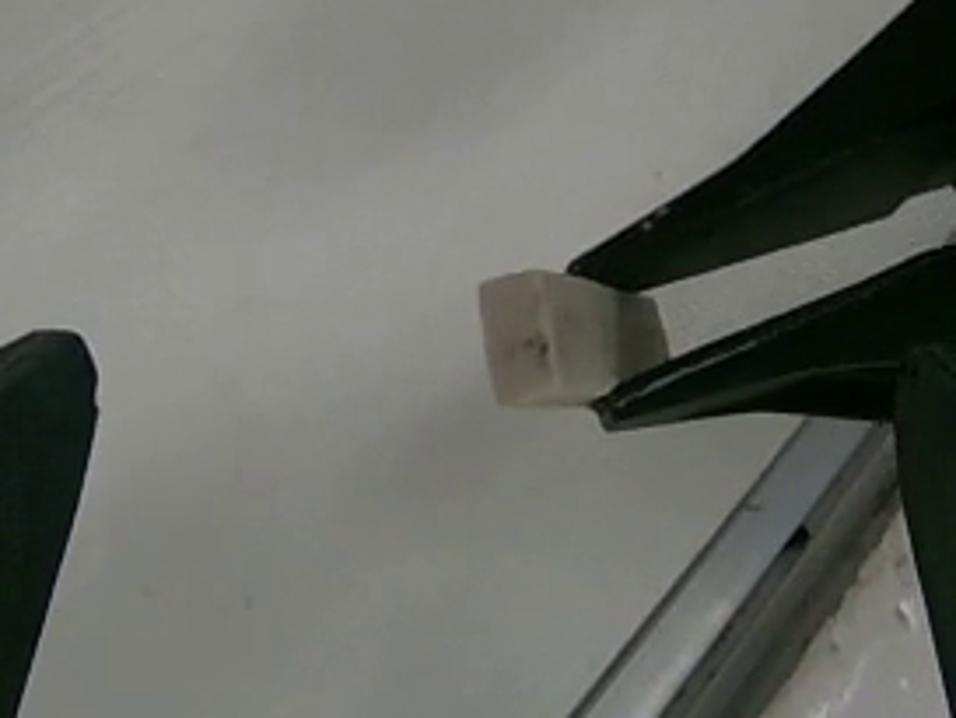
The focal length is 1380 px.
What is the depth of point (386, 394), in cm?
35.4
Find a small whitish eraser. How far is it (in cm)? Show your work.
Location: (569, 337)
Opposite edges: (574, 278), (574, 404)
Size in the image = 404 − 278 = 126 px
Actual size ≈ 2.0 cm
Distance from the camera = focal length × actual size ÷ size in the image = 1380 × 2.0 ÷ 126 = 21.9 cm
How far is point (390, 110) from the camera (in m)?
0.369
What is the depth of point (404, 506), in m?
0.352
